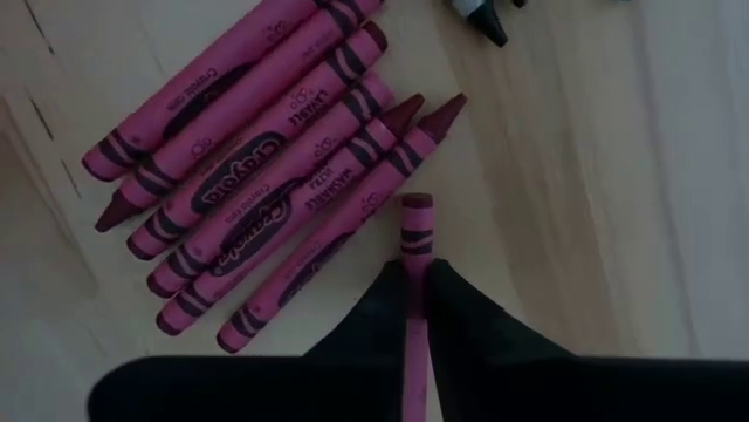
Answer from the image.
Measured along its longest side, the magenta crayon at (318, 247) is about 0.091 m.
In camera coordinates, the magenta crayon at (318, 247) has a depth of 0.096 m.
